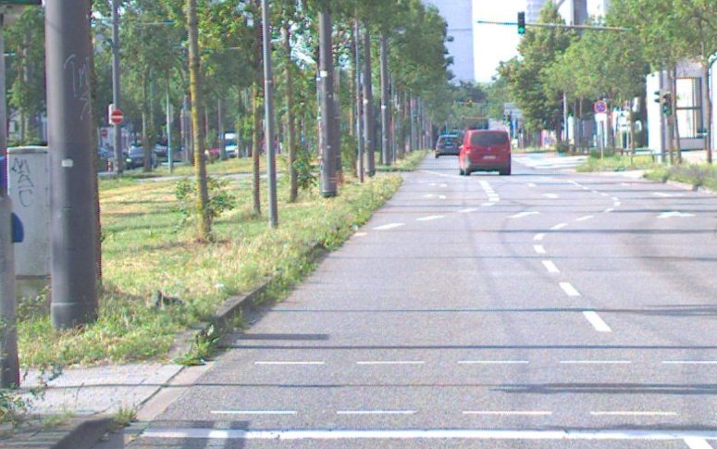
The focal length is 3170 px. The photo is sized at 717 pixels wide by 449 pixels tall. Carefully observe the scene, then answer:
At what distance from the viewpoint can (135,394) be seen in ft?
64.1

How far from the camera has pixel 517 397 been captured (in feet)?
63.6

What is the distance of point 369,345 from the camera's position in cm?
2407

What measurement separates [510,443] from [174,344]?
6.48 meters

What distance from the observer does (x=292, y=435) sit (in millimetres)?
16781

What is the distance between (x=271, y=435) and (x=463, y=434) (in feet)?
3.36

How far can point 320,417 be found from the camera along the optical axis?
17.8m

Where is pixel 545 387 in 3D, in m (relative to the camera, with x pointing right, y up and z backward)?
(1.18, -1.02, -20.05)

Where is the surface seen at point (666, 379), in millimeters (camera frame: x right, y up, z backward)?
(1998, -995, -20518)

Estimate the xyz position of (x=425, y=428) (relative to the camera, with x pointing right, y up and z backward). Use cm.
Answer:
(36, -110, -1717)

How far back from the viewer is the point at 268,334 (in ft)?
83.5

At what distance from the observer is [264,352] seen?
76.7ft

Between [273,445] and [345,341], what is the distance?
8.49m

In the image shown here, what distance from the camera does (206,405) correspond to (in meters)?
18.8

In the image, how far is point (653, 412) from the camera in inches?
716
